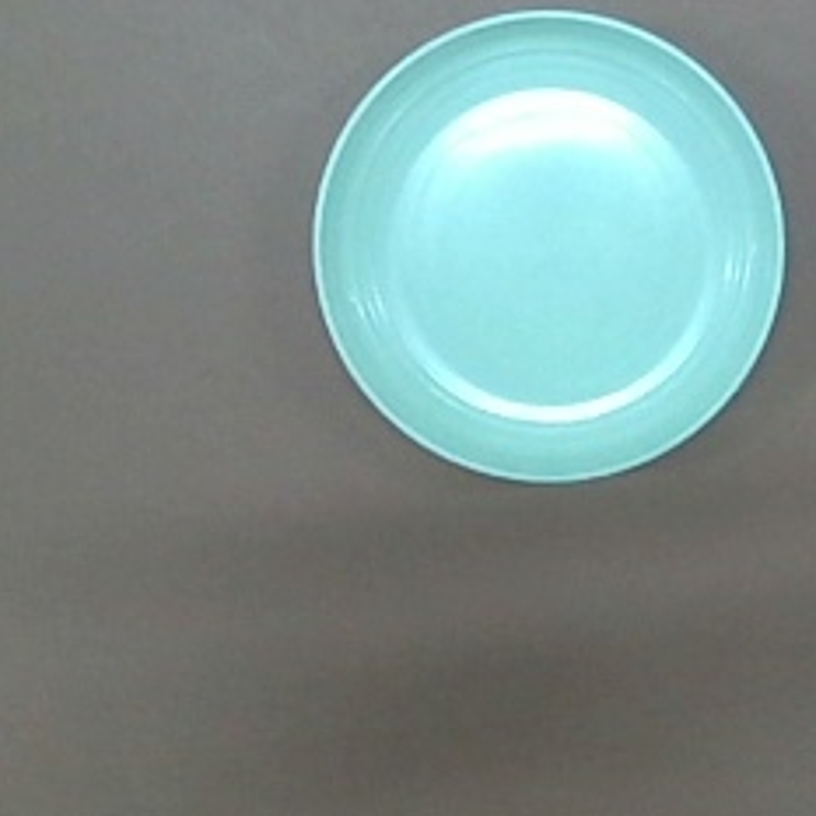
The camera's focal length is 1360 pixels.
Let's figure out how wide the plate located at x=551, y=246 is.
0.196 metres.
